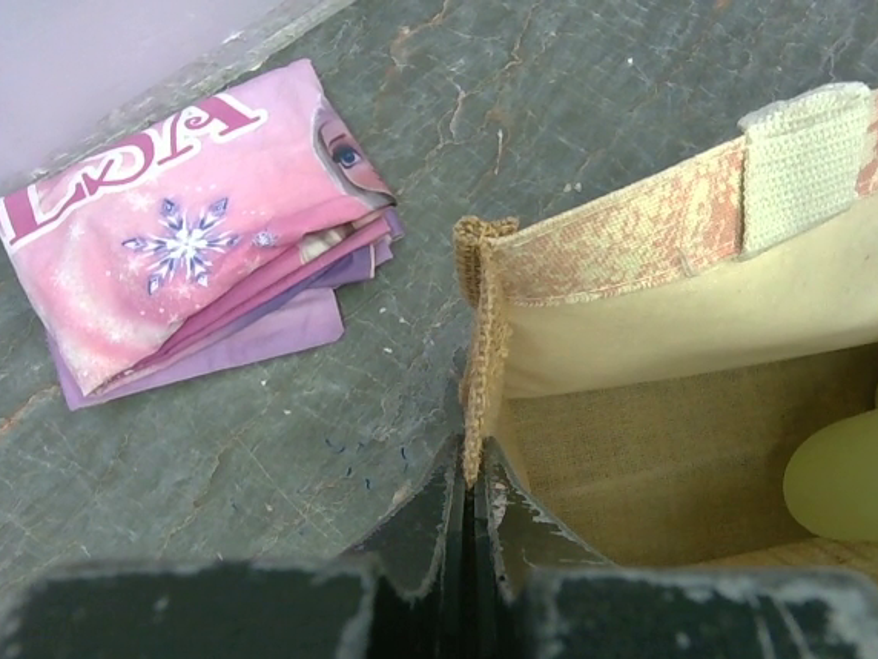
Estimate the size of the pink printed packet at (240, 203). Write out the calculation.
Actual size ≈ 21.2 cm
Edge pixels: (32, 306), (357, 147)
Size in the image = sqrt((357 - 32)^2 + (306 - 147)^2) = 362 px
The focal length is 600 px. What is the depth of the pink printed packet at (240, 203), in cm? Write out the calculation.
Depth = focal length * actual size / size in the image = 600 * 21.2 / 362 = 35.1 cm
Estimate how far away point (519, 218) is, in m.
0.40
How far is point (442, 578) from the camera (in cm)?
6.9
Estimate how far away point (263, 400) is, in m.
0.37
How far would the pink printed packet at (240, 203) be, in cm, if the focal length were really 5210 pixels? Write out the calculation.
Depth = focal length * actual size / size in the image = 5210 * 21.2 / 362 = 305.1 cm
